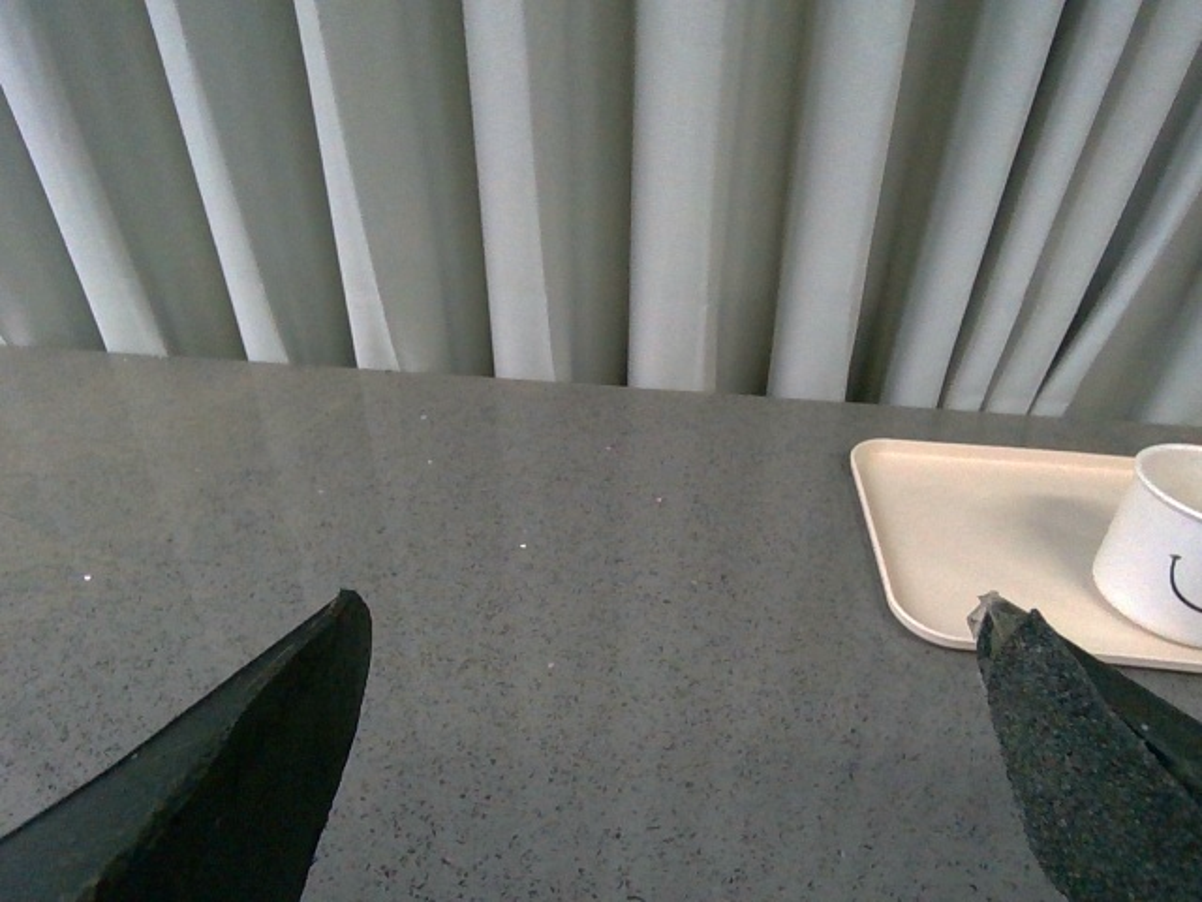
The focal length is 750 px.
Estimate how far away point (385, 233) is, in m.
0.643
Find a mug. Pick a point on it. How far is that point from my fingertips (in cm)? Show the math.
Where the fingertips would meet: pixel (665, 620), depth ~ 10.2 cm
Mug: pixel (1150, 555), depth ~ 40.5 cm
Ahead = object depth - fingertip depth = 40.5 - 10.2 = 30.3 cm
Right of the fingertips ~ 29.2 cm
Down from the fingertips ~ 2.9 cm
Distance = sqrt(ahead**2 + right**2 + down**2) = sqrt(30.3**2 + 29.2**2 + 2.9**2) = 42.2 cm
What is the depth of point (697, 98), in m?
0.551
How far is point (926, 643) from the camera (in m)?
0.423
